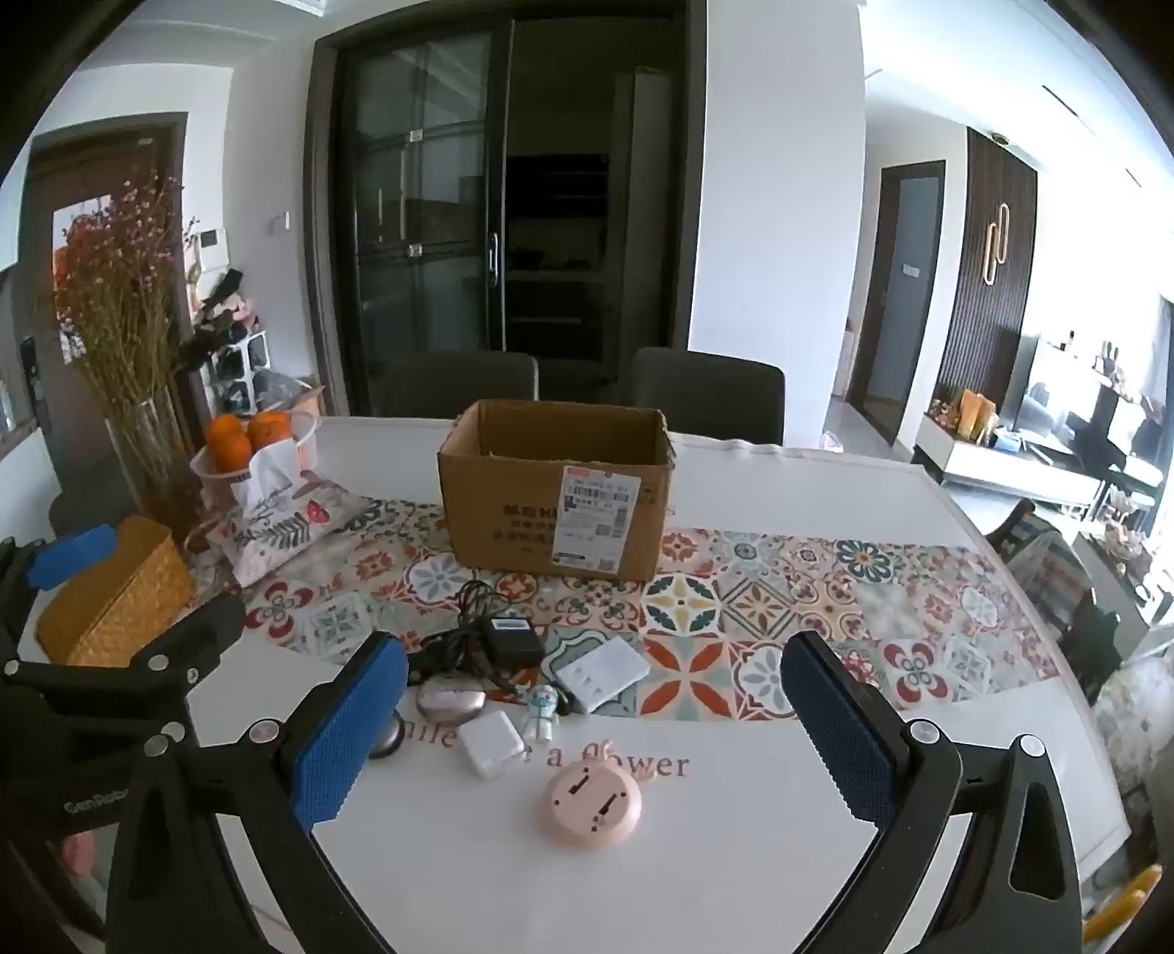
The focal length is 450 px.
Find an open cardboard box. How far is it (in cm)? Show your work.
Location: (558, 490)
Edges: (440, 479), (668, 497)
Span in pixels = sqrt((668 - 440)**2 + (497 - 479)**2) = 229 px
True span ~ 23.3 cm
Distance from the camera = focal length * true span / span in pixels = 450 * 23.3 / 229 = 45.8 cm
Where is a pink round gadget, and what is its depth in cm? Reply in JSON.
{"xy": [591, 798], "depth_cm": 27.3}
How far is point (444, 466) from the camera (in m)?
0.439
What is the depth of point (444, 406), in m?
0.926
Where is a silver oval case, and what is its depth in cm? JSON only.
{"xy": [450, 699], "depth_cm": 34.3}
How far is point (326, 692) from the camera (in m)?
0.078
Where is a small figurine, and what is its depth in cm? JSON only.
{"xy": [542, 715], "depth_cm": 34.8}
